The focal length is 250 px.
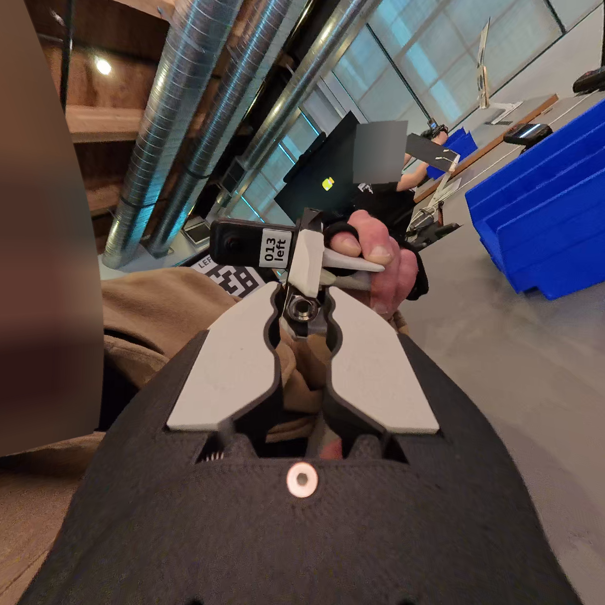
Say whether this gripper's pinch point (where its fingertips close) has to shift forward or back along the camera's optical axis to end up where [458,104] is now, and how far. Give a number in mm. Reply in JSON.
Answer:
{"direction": "forward", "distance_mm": 3633}

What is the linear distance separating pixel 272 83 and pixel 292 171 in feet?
5.127

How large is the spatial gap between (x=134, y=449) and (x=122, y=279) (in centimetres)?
34.0

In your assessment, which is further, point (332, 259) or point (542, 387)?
point (542, 387)

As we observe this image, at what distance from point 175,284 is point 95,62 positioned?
3429 mm

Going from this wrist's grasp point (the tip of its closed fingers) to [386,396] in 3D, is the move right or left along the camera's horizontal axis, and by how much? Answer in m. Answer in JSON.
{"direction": "right", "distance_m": 0.023}

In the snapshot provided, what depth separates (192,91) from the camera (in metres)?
2.563

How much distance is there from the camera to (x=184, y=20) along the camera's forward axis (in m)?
2.097

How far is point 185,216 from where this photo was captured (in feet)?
15.140

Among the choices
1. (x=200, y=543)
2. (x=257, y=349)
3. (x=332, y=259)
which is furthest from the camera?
(x=332, y=259)

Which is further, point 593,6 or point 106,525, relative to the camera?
point 593,6

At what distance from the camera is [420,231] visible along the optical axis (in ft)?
3.641

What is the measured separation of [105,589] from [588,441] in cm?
24.5

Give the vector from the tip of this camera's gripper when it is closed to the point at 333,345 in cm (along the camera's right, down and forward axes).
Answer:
(1.2, 2.5, -4.1)

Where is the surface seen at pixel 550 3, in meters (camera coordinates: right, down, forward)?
(2.988, -3.595, 3.056)

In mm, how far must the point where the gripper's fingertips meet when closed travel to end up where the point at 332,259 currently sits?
25

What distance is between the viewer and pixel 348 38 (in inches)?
147.98

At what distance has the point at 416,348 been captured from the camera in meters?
0.088

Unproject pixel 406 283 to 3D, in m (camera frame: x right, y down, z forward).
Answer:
(0.083, -0.015, 0.202)

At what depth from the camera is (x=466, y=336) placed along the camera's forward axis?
0.303m

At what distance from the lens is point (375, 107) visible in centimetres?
416.7

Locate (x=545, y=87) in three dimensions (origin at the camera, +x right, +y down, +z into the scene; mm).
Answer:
(3176, -2817, 3320)

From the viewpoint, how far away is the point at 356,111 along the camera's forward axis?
4.265 metres

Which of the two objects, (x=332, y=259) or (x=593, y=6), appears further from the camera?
(x=593, y=6)

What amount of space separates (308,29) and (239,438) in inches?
209.06

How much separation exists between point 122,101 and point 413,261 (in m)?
4.053

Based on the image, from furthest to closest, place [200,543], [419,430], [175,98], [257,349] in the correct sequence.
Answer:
[175,98]
[257,349]
[419,430]
[200,543]
